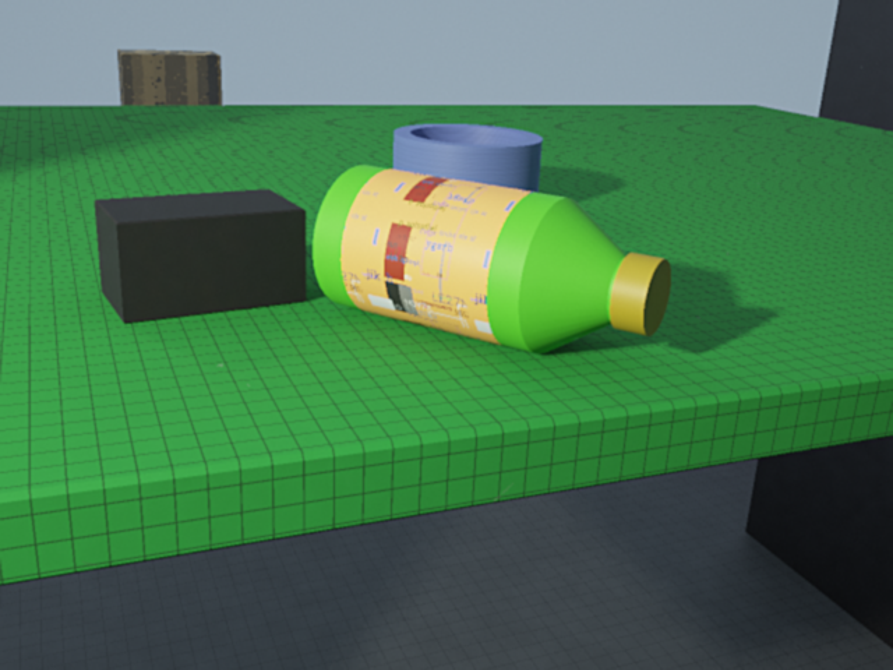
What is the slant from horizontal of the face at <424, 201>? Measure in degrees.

35 deg

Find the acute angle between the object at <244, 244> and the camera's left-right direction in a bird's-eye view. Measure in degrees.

29 deg

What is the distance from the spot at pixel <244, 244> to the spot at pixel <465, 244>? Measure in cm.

10.6 cm

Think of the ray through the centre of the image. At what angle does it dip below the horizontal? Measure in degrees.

20 deg

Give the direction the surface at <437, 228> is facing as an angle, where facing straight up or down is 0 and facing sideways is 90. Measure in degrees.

55 deg

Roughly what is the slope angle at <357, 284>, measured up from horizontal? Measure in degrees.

69 deg

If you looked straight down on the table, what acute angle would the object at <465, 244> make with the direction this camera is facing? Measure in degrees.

60 deg

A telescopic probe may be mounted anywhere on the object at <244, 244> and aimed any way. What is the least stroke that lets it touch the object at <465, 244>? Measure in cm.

1.8 cm

